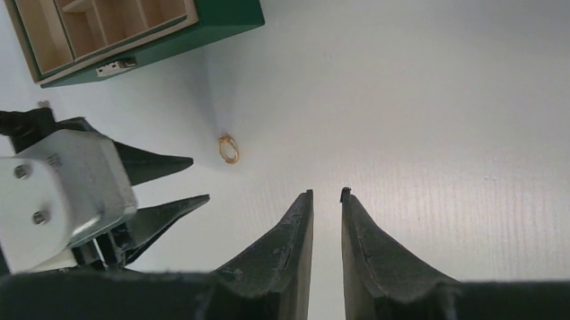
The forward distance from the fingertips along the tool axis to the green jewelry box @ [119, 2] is 18.9 cm.
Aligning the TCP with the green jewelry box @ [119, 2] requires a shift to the left.
